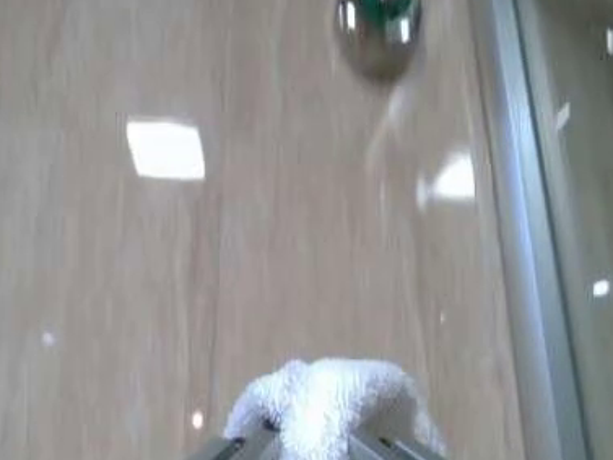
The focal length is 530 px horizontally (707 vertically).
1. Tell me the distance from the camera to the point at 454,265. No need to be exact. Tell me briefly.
Close to 18 in.
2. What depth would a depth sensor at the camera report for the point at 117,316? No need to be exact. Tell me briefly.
The depth is 16 in.
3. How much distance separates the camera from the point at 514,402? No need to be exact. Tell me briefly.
About 17 in from the camera.
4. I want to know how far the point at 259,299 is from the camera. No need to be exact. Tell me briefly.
About 17 in from the camera.
